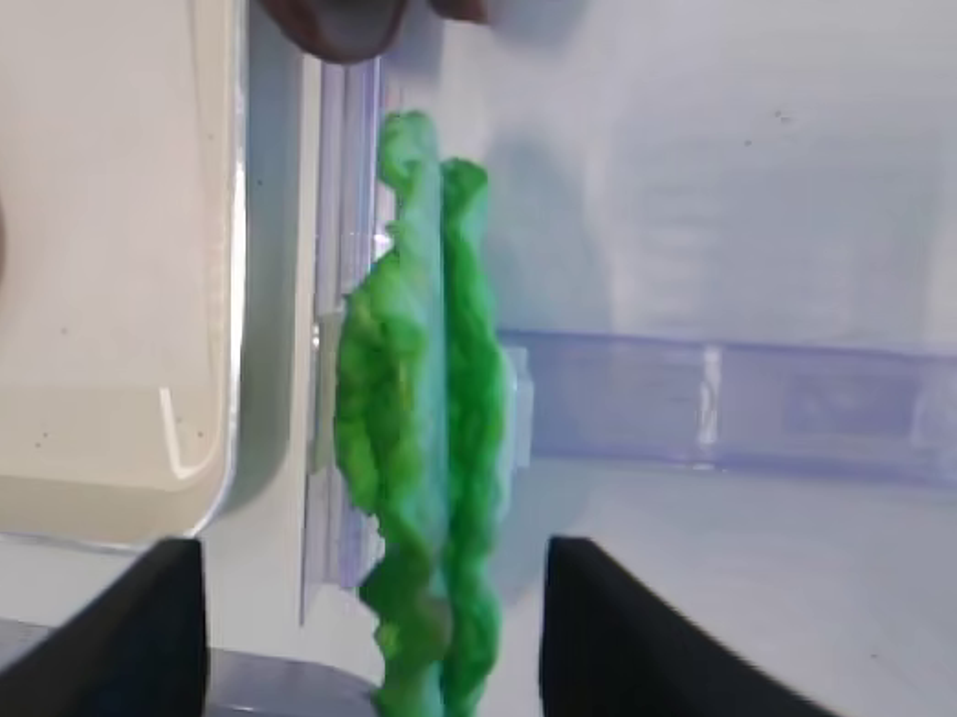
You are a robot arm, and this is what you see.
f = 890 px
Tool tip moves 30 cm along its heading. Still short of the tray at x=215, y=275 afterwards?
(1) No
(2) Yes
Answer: 1
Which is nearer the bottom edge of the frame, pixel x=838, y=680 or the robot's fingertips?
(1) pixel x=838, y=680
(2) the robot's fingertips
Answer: 1
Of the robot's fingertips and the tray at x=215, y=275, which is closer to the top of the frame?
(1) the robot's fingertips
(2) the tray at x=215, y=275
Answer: 2
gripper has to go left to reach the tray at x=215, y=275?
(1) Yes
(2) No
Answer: 1
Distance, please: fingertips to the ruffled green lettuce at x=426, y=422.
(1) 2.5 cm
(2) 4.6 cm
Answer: 1
